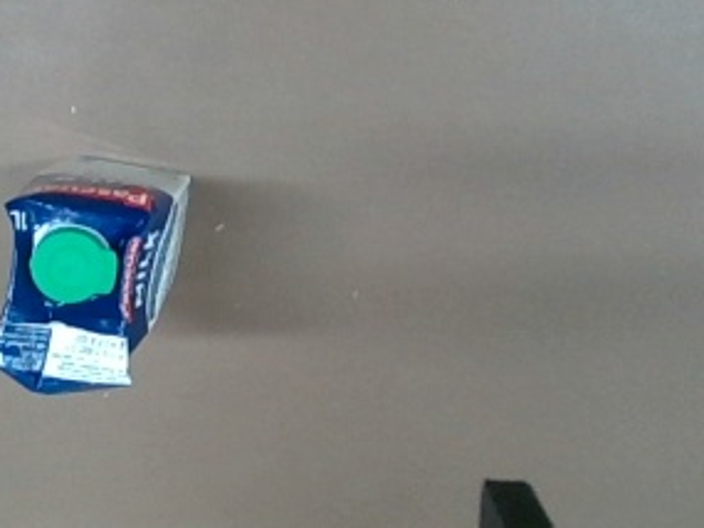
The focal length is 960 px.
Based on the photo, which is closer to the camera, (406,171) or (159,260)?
(159,260)

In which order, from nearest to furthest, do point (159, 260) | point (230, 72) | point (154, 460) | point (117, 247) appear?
point (117, 247)
point (159, 260)
point (230, 72)
point (154, 460)

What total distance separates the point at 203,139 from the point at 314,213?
8.3 cm

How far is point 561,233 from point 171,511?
30.7 centimetres

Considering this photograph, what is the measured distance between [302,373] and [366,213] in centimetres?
11.0

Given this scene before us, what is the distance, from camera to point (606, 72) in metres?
0.60

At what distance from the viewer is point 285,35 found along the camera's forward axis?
571 mm

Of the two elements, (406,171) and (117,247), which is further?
(406,171)

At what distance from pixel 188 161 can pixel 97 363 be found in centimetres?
21.1

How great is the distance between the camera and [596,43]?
0.60 meters

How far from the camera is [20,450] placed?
1.984ft

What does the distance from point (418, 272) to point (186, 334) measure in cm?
15.1

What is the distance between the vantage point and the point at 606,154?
612 millimetres

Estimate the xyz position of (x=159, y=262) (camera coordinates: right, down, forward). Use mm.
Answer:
(-93, -1, 454)

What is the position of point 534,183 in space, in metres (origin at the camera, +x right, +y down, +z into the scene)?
(0.113, -0.051, 0.610)

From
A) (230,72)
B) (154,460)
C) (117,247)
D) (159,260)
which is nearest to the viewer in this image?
(117,247)

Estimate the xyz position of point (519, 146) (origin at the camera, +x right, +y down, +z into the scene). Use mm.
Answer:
(103, -74, 604)

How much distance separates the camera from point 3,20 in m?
0.55

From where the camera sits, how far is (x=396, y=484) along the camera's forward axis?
641 millimetres

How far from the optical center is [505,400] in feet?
2.09

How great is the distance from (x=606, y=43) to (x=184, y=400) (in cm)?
34.6

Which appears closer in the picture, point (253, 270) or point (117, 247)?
point (117, 247)

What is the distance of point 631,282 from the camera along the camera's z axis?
24.88 inches
